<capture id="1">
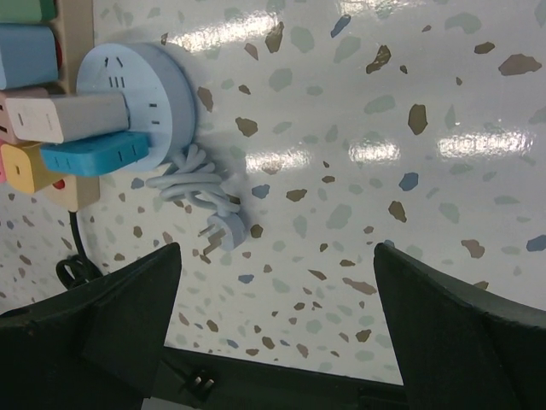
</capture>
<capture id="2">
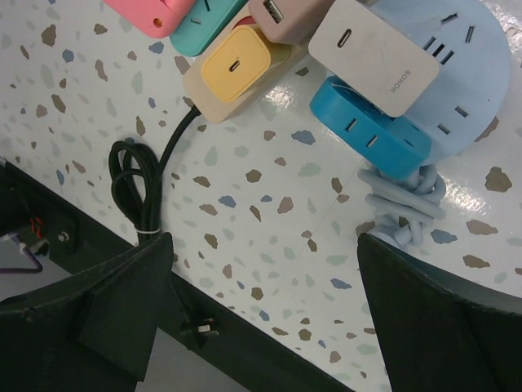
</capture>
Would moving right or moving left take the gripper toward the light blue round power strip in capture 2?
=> Right
